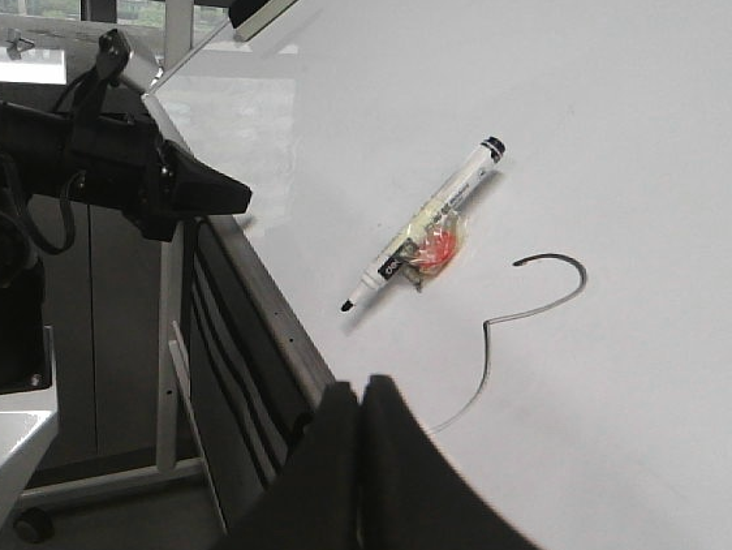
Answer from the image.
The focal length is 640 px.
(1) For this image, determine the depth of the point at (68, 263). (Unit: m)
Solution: 1.062 m
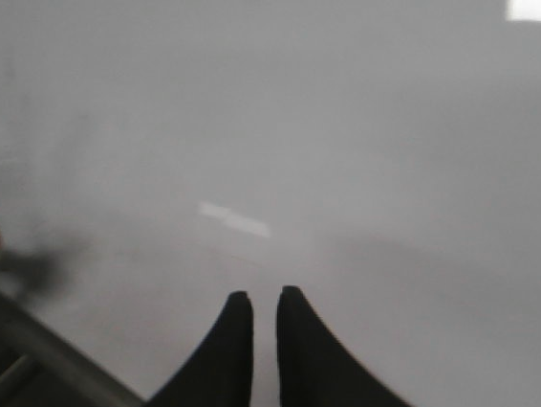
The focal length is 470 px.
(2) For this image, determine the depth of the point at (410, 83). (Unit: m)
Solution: 0.173 m
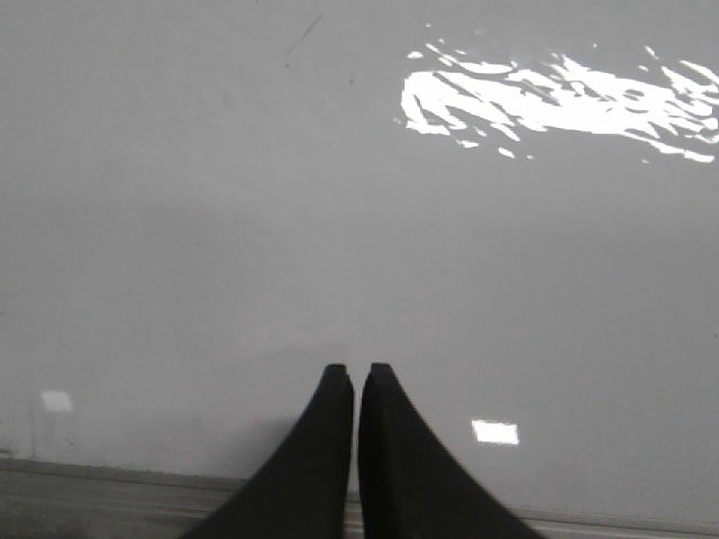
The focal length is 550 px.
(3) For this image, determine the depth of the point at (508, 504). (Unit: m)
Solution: 0.146 m
